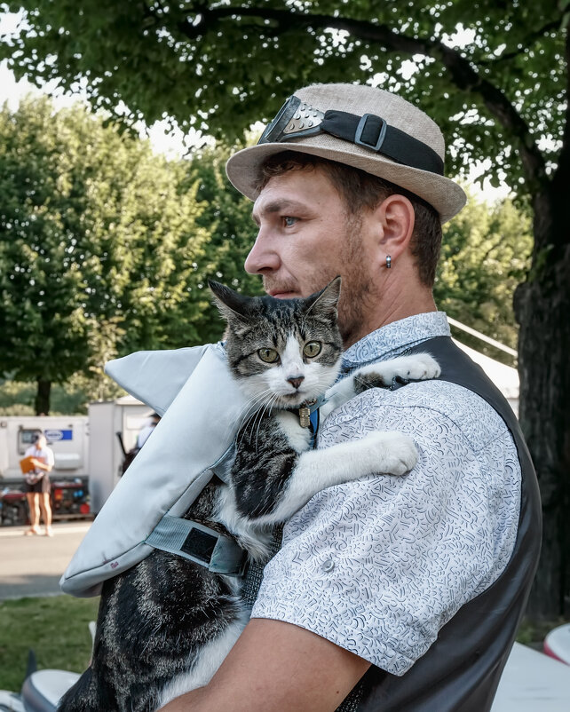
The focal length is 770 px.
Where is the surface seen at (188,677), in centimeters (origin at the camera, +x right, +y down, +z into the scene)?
(-25, 82, 198)

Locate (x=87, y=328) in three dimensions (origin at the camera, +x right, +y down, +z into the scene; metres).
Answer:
(-7.28, -1.03, 28.56)

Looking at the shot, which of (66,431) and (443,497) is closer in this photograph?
(443,497)

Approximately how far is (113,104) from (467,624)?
30.3 ft

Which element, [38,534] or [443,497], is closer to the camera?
[443,497]

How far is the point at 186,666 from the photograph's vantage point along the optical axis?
1.99 m

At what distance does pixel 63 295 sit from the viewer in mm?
27797

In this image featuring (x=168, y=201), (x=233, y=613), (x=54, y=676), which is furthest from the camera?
(x=168, y=201)

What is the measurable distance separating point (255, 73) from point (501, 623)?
7897mm

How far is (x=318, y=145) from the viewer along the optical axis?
2.30m

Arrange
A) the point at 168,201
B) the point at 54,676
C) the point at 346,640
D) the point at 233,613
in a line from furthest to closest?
the point at 168,201, the point at 54,676, the point at 233,613, the point at 346,640

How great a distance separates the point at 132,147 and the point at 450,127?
768 inches

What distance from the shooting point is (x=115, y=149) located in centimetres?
2925

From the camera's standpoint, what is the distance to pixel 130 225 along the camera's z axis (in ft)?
94.8

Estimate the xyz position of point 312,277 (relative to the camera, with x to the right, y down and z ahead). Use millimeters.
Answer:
(89, -258, 2541)

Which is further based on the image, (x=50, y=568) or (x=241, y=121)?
(x=50, y=568)

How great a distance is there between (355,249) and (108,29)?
21.3 ft

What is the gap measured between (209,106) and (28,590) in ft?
25.3

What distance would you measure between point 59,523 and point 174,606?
2008cm

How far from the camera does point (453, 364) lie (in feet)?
7.06

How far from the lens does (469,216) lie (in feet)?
127

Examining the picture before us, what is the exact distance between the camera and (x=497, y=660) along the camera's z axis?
6.00 ft

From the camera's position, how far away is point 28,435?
22.8 metres
